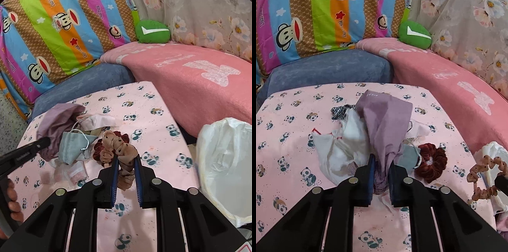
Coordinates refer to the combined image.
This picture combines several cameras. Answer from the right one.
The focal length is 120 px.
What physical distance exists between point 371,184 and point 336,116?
0.225m

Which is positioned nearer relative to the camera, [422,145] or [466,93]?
[422,145]

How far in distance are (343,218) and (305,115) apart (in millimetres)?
301

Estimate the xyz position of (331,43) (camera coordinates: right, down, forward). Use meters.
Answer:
(-0.357, -0.588, 0.661)

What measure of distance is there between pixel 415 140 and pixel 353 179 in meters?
0.210

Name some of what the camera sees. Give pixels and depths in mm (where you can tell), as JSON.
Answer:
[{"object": "white-lined bin", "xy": [497, 153]}, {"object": "dark red scrunchie", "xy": [433, 162], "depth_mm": 217}, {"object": "tan dotted scrunchie", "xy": [486, 176]}, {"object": "pink blanket", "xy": [458, 96], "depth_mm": 409}, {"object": "bunched purple cloth", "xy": [386, 123]}, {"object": "crumpled white bag", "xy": [340, 147]}]

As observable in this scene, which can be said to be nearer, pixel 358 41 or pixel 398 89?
pixel 398 89

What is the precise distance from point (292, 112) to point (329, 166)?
0.217m

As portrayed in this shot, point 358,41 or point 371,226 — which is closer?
point 371,226

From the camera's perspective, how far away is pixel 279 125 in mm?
238

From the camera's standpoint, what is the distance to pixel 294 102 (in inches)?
11.82

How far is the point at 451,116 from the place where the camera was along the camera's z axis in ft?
1.517

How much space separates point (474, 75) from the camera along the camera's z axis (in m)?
0.729

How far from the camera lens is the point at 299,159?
0.636 feet

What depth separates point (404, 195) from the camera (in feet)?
0.222

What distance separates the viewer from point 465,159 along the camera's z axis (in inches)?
9.65

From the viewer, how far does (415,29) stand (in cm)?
86.3

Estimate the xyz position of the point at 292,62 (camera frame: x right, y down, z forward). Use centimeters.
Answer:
(-57.7, -41.0, 53.9)
